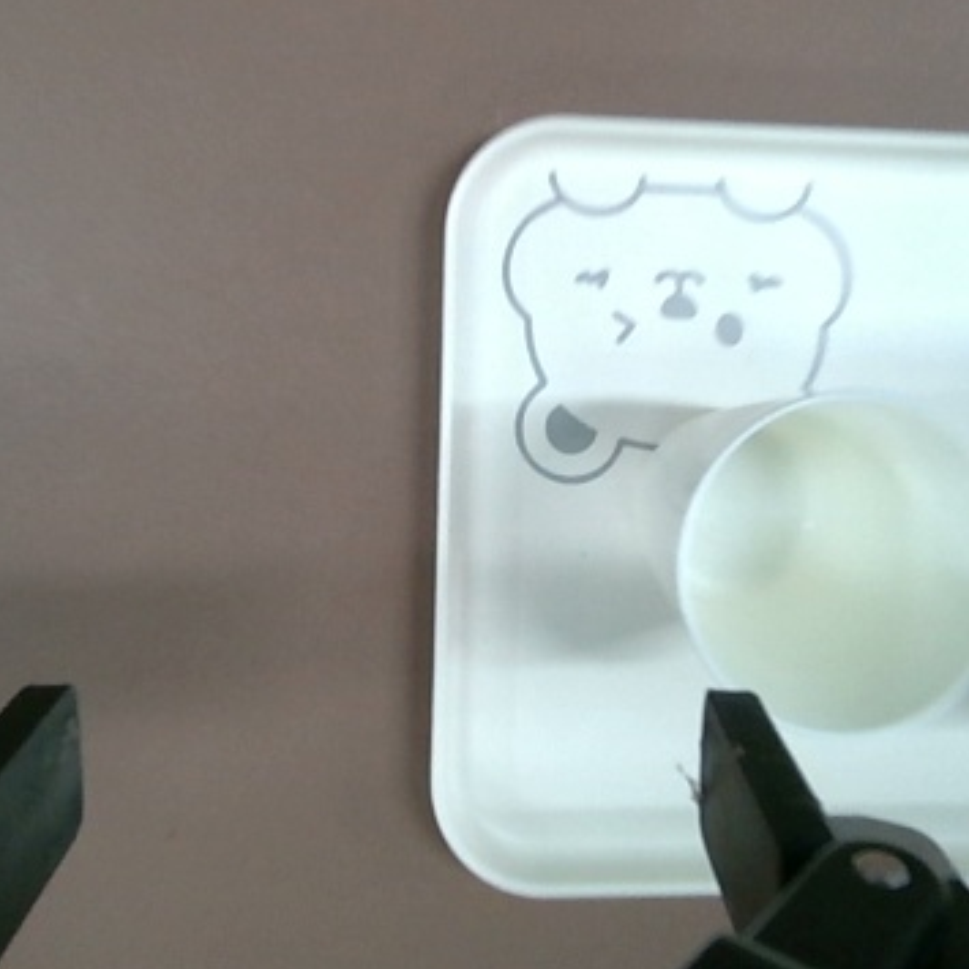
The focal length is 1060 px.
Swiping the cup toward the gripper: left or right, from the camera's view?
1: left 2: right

1: left

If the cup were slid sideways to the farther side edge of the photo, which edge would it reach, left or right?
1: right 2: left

2: left

